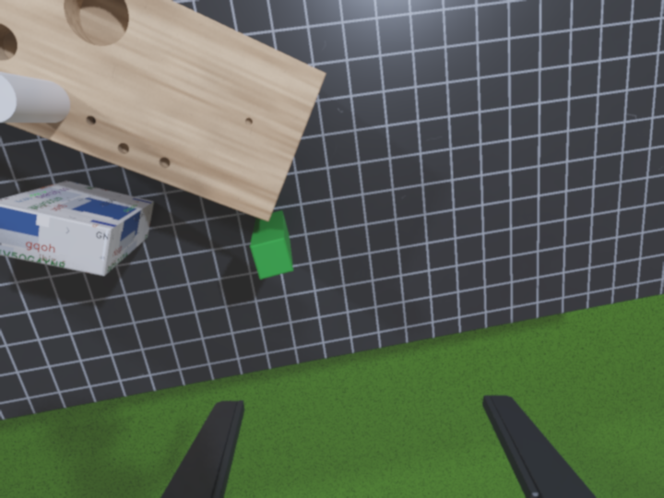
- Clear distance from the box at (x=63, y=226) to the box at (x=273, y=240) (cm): 8
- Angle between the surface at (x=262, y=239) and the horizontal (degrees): 89
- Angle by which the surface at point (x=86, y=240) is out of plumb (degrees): 90
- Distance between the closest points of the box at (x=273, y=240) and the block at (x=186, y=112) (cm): 1
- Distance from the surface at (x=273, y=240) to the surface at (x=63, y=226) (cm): 11
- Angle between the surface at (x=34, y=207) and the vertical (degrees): 1
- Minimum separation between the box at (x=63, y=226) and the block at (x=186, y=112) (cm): 3
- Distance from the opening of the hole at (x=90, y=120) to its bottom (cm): 1
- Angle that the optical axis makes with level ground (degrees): 72
